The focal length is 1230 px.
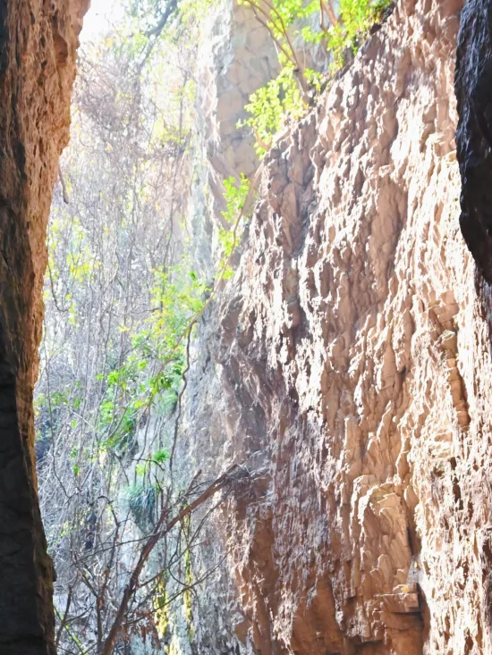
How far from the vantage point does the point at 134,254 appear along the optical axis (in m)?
22.5

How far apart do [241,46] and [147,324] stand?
498cm

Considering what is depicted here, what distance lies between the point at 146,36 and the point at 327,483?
15.3 m

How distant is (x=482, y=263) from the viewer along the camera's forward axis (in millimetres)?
9620

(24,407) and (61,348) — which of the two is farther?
(61,348)

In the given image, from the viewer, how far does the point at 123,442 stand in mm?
21321

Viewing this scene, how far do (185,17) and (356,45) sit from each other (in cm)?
999

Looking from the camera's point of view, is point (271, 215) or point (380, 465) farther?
point (271, 215)

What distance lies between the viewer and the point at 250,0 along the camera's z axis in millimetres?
18762

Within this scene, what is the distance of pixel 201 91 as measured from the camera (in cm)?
2241

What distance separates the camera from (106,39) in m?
26.7

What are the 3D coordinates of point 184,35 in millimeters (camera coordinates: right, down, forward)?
(-1311, -6236, 26838)

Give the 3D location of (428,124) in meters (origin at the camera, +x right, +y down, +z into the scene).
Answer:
(1.99, -2.21, 13.62)

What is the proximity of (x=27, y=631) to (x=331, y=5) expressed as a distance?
39.8ft

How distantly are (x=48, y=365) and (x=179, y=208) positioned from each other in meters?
5.45

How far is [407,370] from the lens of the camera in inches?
530

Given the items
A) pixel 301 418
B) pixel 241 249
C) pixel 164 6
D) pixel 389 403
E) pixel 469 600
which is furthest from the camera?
pixel 164 6

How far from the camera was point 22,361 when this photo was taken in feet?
31.6

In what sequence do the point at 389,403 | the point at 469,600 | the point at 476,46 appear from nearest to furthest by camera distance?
1. the point at 476,46
2. the point at 469,600
3. the point at 389,403

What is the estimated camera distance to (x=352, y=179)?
602 inches

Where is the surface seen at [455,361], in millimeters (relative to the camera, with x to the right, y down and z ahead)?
(2127, 347, 12472)

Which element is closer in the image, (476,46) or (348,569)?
(476,46)

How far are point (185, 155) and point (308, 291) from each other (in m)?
10.0
